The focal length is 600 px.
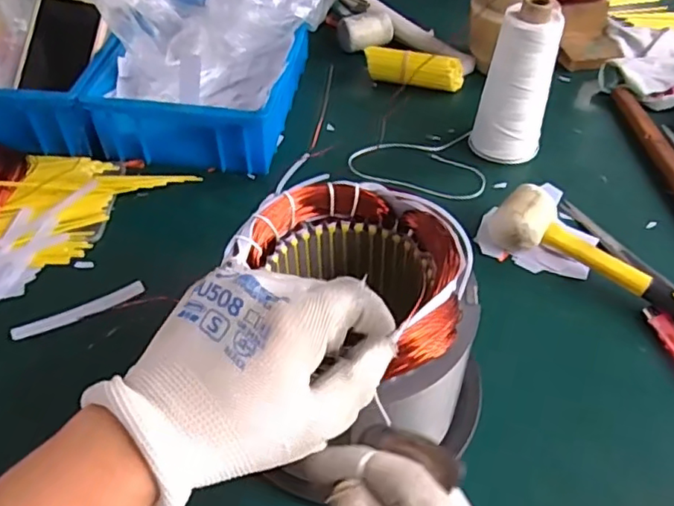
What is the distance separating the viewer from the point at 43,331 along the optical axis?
521mm

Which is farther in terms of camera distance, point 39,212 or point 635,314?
point 39,212

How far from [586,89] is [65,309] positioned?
681 millimetres

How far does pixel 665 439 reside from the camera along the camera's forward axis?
45.4cm

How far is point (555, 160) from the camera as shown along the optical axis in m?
0.688

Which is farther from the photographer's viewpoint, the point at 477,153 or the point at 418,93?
the point at 418,93

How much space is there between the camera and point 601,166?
67.5cm

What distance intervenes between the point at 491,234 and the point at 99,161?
1.410 ft

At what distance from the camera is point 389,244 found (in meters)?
0.393

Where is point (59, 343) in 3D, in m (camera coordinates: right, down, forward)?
(-0.239, 0.078, 0.523)

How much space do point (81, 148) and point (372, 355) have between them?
0.524 metres

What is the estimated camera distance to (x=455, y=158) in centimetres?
68.4

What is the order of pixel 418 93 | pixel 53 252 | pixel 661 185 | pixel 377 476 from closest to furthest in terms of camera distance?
pixel 377 476 → pixel 53 252 → pixel 661 185 → pixel 418 93

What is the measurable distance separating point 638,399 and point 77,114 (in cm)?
60.1

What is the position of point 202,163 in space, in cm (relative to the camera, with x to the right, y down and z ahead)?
(-14.9, -9.9, 66.5)

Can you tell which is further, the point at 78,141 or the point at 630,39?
the point at 630,39

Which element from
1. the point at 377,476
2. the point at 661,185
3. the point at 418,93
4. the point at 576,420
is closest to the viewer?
the point at 377,476

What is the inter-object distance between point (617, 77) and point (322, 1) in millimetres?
399

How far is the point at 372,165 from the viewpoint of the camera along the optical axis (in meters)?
0.668

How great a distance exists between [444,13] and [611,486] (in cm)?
83.5

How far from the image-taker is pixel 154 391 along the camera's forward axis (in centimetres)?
24.3

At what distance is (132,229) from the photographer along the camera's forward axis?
1.970 ft

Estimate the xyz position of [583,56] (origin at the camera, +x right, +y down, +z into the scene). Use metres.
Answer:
(0.348, -0.278, 0.827)
